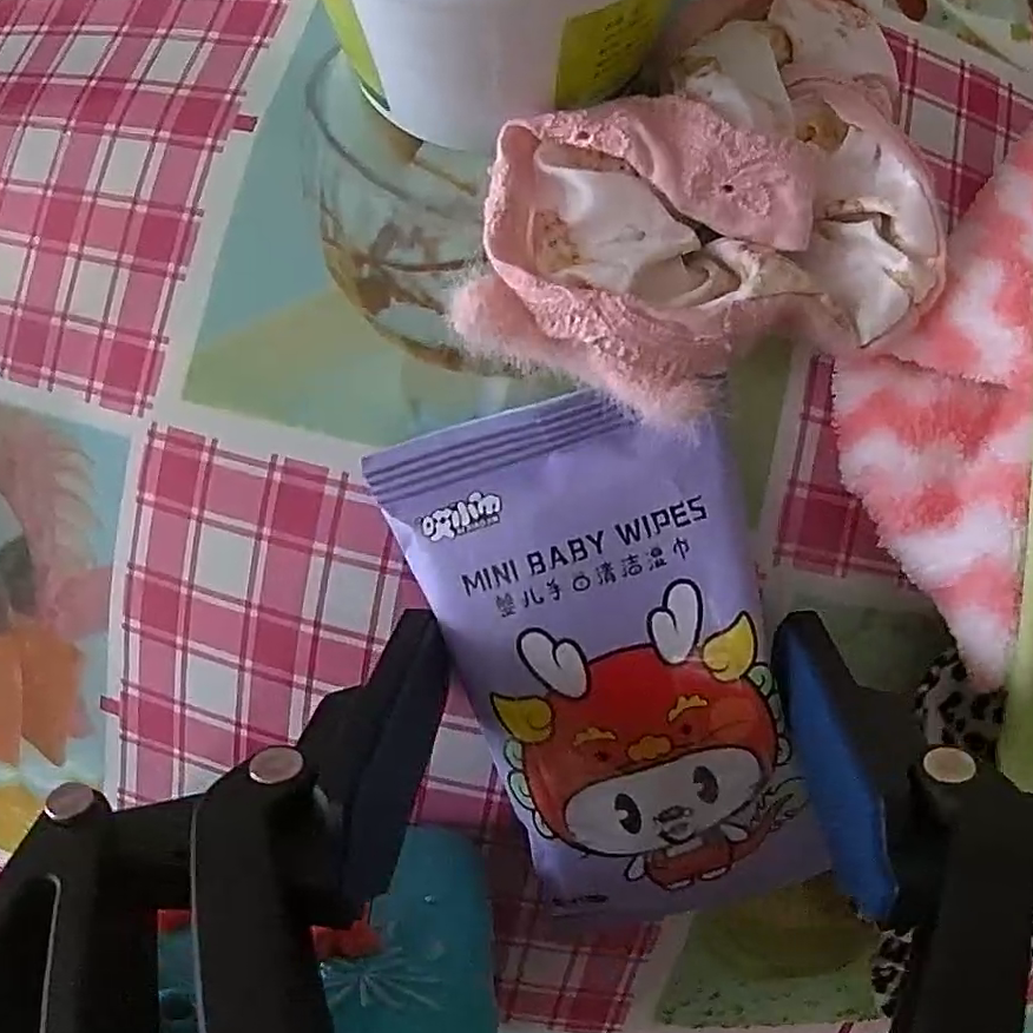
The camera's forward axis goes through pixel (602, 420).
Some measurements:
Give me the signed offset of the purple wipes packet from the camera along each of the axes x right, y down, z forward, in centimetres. [-0.4, 1.6, 11.0]
